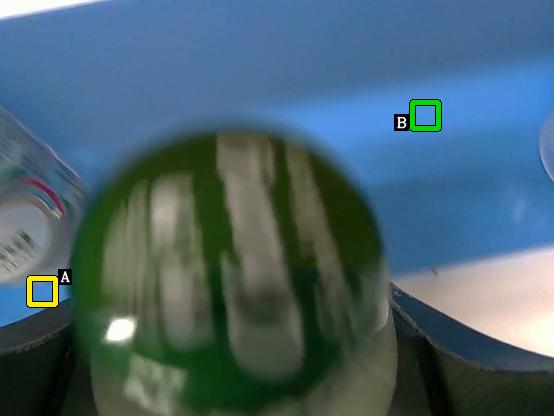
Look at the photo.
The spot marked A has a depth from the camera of 20.0 cm.
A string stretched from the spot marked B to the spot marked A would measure 21.3 cm.
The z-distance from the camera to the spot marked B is 22.2 cm.
